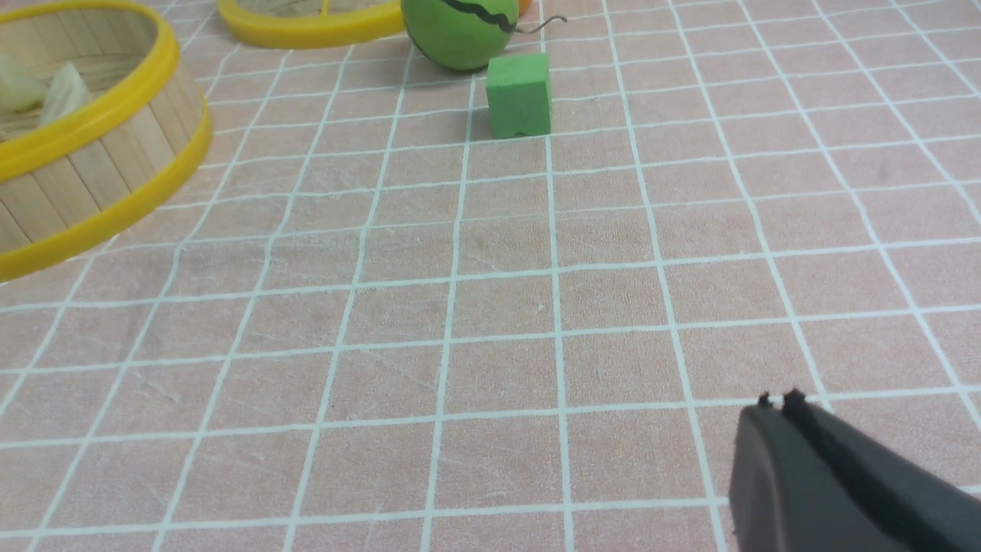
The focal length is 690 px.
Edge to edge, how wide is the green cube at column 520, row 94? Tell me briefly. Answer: Close to 0.035 meters.
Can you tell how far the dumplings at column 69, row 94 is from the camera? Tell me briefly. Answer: Estimated at 0.409 meters.
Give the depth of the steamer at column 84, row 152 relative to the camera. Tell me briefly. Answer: 0.359 meters, roughly.
